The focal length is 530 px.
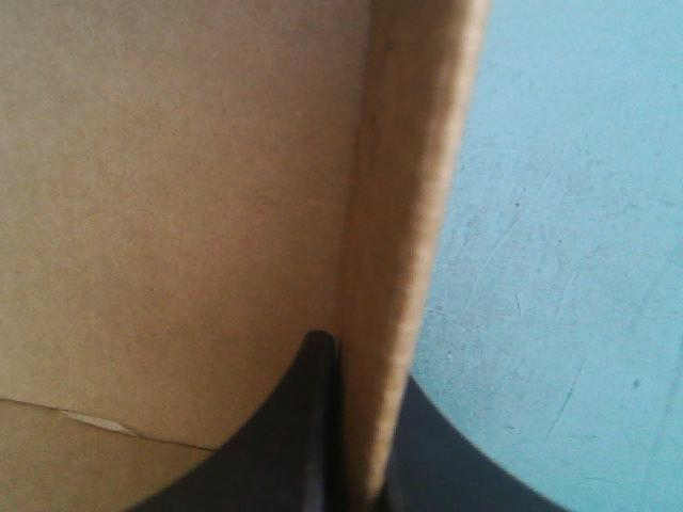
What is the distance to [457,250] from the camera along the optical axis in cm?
29.2

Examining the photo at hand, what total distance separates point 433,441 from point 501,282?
0.227 meters

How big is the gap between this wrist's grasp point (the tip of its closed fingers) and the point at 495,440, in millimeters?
196

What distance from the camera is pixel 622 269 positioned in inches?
11.53

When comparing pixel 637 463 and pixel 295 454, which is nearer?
pixel 295 454

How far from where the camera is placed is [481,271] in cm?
29.1

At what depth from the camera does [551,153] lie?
298mm

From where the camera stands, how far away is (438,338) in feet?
0.942

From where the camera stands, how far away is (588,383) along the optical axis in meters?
0.287

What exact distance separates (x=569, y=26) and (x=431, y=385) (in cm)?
21.8

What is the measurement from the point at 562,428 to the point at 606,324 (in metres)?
0.061

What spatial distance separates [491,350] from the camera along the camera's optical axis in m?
0.287

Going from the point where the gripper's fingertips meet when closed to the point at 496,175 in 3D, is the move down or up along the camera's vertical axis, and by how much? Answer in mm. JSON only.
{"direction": "up", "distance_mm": 63}

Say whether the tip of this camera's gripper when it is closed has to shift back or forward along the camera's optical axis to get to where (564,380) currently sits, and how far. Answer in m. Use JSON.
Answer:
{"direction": "forward", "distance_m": 0.164}

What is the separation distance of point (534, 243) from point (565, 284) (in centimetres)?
2.8

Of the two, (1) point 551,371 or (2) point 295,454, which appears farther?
(1) point 551,371

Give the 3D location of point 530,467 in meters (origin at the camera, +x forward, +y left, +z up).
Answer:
(0.282, -0.101, -0.125)

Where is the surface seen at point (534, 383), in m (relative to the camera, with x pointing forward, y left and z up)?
(0.286, -0.104, -0.082)

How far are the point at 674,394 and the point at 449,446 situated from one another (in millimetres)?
274

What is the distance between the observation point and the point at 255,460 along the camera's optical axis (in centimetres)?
7.0

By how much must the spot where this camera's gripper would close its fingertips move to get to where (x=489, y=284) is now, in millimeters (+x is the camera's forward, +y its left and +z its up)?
(168, -81, 3)

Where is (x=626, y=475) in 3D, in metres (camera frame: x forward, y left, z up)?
(0.282, -0.152, -0.130)

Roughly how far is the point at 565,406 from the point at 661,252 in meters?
0.101

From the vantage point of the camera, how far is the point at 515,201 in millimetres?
295

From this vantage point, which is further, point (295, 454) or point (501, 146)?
point (501, 146)
